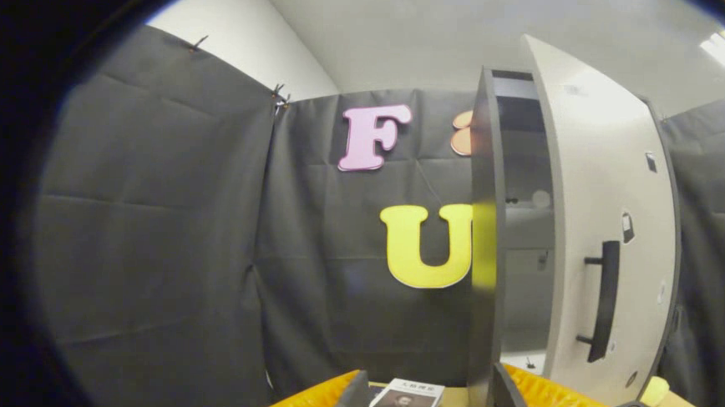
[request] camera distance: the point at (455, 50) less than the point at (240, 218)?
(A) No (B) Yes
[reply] A
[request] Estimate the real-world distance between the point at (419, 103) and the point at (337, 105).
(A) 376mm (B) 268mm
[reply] A
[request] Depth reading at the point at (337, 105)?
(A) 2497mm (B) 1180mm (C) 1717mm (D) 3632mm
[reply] B
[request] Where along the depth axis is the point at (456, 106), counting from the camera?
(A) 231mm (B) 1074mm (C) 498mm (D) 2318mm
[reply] B
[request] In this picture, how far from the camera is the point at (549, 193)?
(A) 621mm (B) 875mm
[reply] A
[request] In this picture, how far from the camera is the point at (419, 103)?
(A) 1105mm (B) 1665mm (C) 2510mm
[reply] A
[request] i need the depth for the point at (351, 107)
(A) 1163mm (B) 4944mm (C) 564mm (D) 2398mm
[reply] A
